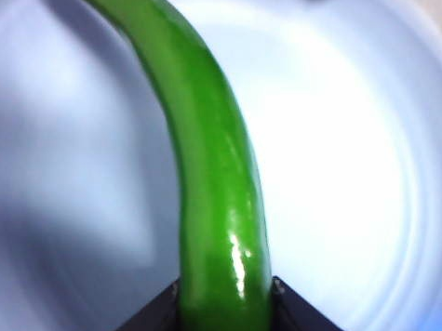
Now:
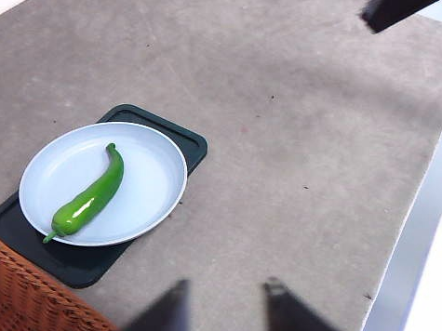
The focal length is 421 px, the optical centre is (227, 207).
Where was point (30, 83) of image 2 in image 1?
out of view
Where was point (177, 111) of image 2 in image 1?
out of view
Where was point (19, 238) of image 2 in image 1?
out of view
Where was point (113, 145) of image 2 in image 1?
out of view
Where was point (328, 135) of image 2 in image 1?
out of view
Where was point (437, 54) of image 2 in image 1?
out of view
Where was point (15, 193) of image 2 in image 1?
out of view
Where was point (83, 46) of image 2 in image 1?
out of view
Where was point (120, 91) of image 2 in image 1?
out of view
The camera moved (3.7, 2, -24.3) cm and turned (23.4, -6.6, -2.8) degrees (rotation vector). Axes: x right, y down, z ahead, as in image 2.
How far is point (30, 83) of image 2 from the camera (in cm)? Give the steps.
In image 1: out of view, so can't triangulate
Estimated depth ≈ 67.6 cm
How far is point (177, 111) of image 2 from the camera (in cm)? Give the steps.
In image 1: out of view, so can't triangulate
Estimated depth ≈ 64.8 cm
